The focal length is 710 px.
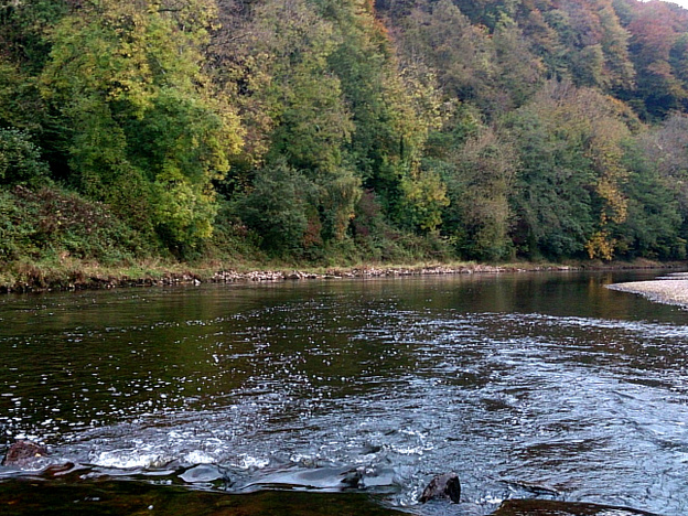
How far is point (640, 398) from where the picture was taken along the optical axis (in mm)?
10065

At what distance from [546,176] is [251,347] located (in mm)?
60525

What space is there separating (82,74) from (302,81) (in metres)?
17.4

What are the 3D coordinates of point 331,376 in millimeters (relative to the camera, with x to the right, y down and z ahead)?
(-205, 1915, 11515)

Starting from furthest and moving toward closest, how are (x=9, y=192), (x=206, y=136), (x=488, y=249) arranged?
(x=488, y=249)
(x=206, y=136)
(x=9, y=192)

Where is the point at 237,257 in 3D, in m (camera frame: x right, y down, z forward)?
(-6.40, -0.03, 42.90)

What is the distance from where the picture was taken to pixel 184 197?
36.9 m

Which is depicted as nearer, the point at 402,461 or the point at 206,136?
the point at 402,461

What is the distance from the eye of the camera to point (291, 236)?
150ft

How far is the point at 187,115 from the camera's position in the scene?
36.0 m

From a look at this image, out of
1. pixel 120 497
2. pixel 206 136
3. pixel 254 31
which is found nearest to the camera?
pixel 120 497

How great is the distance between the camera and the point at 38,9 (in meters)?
39.9

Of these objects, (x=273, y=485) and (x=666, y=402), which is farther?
(x=666, y=402)

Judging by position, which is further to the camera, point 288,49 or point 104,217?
point 288,49

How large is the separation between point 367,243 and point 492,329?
37.2 m

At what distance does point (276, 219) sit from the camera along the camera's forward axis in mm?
43828

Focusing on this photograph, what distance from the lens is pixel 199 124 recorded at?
119ft

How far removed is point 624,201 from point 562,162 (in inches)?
357

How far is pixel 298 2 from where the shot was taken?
5086cm

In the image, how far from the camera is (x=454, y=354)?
542 inches

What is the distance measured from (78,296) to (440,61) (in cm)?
5962

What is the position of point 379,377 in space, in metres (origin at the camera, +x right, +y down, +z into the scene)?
(0.58, 1.93, 11.53)

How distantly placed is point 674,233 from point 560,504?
8126 centimetres
